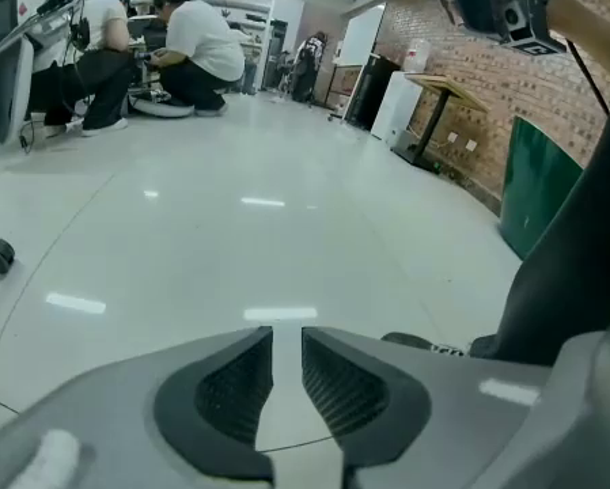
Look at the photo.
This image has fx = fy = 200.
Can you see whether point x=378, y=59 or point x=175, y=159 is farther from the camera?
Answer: point x=378, y=59
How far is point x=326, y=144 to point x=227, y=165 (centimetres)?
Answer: 84.3
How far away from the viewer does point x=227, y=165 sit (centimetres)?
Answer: 67.4
